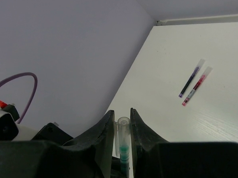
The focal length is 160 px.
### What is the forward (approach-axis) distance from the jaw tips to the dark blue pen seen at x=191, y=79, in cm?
Roughly 27.1 cm

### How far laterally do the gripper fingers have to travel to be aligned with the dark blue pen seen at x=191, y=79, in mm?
207 mm right

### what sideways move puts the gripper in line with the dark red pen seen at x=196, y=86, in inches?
8.3 in right

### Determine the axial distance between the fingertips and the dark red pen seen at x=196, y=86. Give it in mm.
Roughly 238 mm

